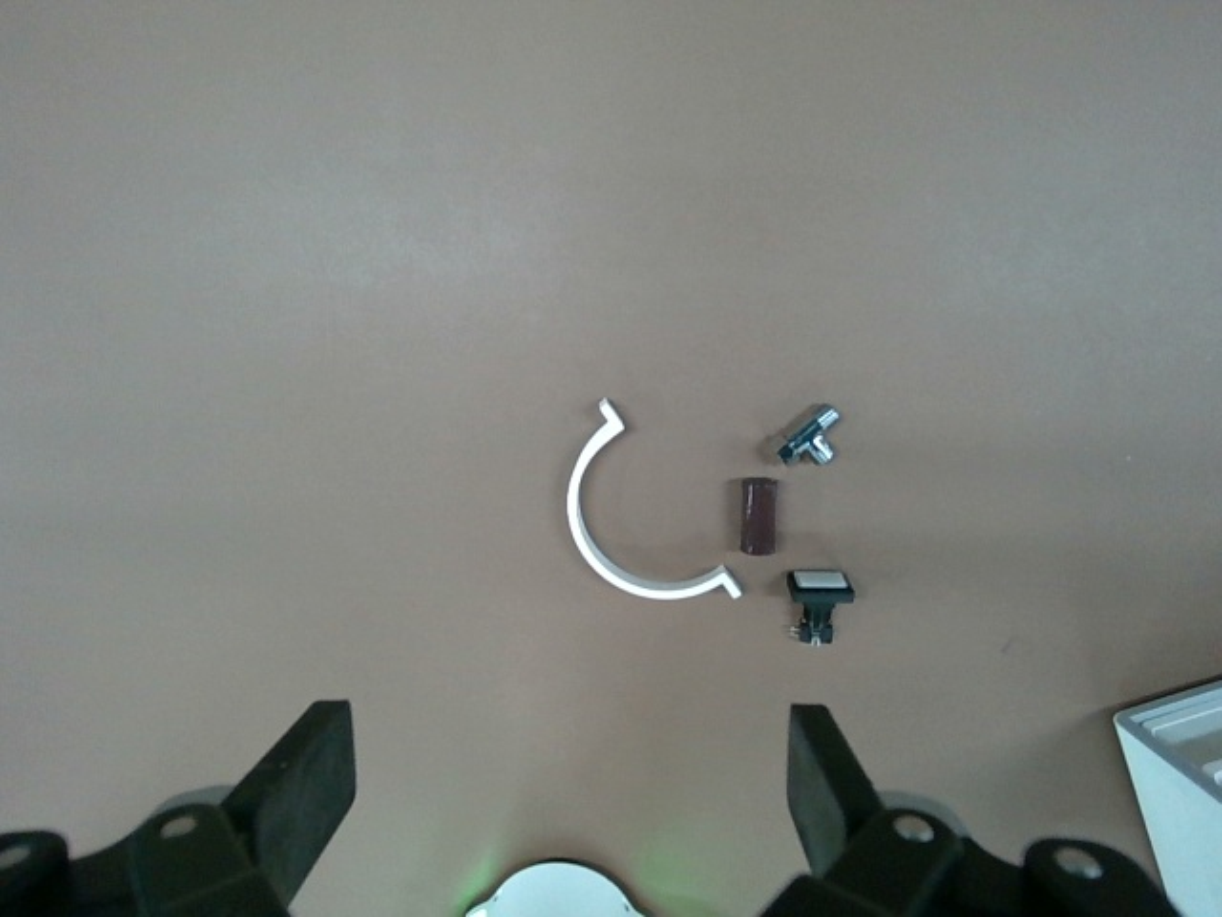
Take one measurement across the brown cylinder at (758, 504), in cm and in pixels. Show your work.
True span ≈ 6.3 cm
Endpoints: (758, 478), (758, 554)
Span in the image = 554 - 478 = 76 px
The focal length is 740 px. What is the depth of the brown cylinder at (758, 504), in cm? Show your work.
Distance = focal length * true span / span in the image = 740 * 6.3 / 76 = 61.3 cm
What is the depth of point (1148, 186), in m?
0.567
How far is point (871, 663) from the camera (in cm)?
65.2
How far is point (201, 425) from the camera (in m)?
0.642
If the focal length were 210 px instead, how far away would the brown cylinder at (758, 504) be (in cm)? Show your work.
Distance = focal length * true span / span in the image = 210 * 6.3 / 76 = 17.4 cm
